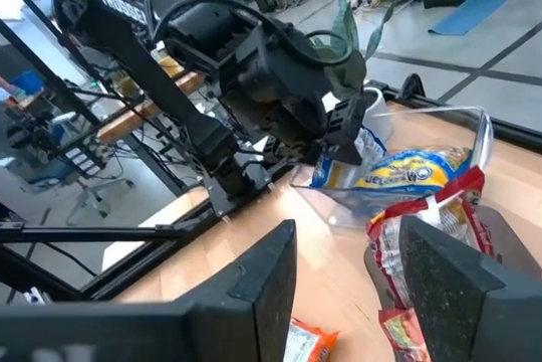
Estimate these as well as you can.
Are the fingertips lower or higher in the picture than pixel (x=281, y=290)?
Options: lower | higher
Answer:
higher
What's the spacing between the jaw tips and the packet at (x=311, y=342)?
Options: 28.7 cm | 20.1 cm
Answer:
28.7 cm
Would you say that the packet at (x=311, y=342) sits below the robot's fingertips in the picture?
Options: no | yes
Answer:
yes
